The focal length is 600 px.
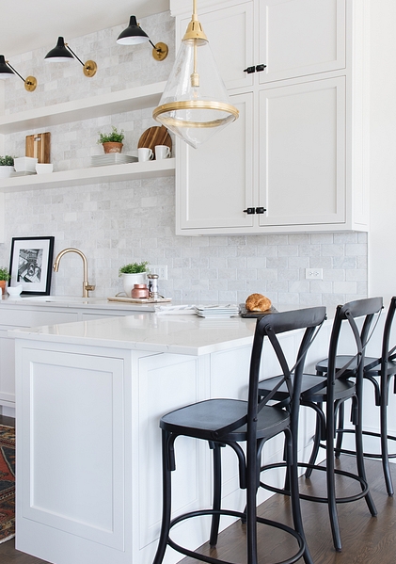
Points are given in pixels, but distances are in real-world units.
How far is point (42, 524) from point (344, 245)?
226 centimetres

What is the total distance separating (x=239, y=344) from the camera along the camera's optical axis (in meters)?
2.17

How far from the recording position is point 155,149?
416cm

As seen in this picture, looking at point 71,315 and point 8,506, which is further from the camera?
point 71,315

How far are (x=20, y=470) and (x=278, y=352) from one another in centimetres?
123

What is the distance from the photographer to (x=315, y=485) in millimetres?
3155

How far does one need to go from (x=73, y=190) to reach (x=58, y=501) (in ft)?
10.1

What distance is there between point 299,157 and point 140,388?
73.0 inches

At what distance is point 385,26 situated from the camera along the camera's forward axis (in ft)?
11.4

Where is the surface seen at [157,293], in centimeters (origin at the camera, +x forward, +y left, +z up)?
(421, 28, -8)

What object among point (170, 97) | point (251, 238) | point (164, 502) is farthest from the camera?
point (251, 238)

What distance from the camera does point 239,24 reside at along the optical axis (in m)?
3.62

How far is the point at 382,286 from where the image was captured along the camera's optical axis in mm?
3554

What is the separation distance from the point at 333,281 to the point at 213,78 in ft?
5.22

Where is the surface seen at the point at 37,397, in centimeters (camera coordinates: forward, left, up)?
(242, 64, -46)

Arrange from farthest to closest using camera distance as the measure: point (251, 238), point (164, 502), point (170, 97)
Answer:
point (251, 238) > point (170, 97) > point (164, 502)

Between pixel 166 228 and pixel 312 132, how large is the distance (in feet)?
4.64

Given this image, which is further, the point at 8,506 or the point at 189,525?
the point at 8,506

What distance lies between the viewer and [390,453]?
3.50m

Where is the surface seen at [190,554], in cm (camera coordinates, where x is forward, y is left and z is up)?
(203, 3, -89)

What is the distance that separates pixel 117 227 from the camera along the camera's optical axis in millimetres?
4659

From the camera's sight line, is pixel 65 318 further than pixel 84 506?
Yes

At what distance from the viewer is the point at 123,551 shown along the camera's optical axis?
2.17 meters
